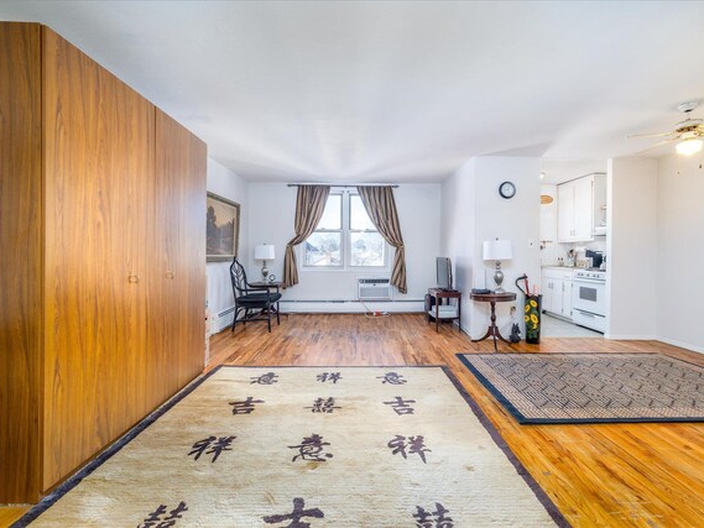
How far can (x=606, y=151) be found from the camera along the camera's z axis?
4.00 meters

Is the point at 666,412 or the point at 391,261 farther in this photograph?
the point at 391,261

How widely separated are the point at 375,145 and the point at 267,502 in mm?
3558

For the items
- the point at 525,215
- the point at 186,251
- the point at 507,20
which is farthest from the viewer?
the point at 525,215

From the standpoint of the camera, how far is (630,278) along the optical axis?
4.36 m

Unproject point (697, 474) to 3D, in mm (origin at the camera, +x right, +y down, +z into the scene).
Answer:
(1882, 1144, 1673)

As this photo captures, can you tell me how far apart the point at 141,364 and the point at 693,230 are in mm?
6058

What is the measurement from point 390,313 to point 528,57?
4747 millimetres

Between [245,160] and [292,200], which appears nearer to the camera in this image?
[245,160]

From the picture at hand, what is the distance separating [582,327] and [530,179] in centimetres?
266

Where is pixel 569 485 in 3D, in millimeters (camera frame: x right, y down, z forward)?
(1124, 1139, 1605)

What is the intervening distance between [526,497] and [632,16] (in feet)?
8.40

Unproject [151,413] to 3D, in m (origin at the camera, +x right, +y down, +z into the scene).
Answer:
(-1.43, 1.07, 2.34)

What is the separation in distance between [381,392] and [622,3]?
2899 mm

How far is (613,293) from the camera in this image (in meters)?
4.37

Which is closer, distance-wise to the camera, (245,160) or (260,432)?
(260,432)

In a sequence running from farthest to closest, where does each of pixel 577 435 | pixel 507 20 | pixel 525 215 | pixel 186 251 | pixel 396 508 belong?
pixel 525 215, pixel 186 251, pixel 577 435, pixel 507 20, pixel 396 508

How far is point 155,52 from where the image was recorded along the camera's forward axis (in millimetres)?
2139

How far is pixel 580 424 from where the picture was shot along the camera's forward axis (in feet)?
7.15

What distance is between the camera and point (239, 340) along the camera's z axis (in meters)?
4.40

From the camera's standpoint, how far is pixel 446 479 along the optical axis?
1.63 m

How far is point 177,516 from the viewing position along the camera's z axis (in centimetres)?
143

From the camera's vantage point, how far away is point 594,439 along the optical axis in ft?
6.59
